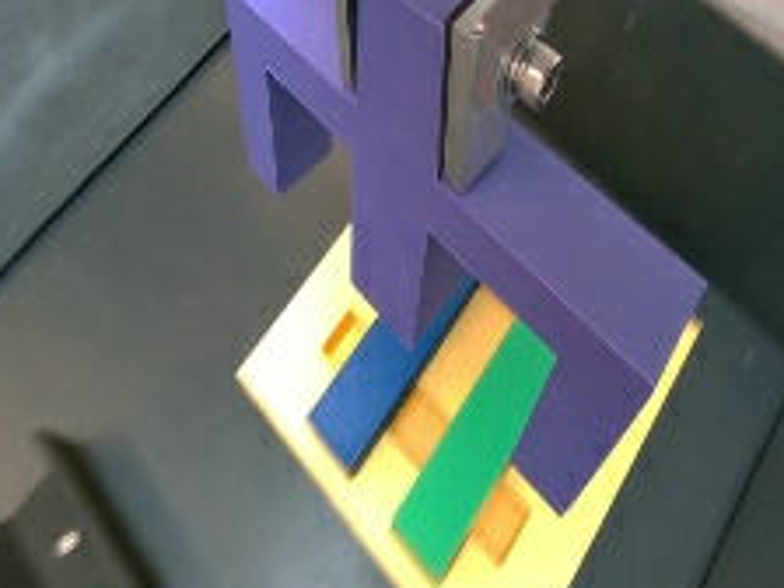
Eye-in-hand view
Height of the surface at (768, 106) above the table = 12.4 cm
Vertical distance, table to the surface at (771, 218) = 7.0 cm
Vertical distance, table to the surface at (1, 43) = 8.0 cm
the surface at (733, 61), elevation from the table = 13.2 cm
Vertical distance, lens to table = 42.9 cm
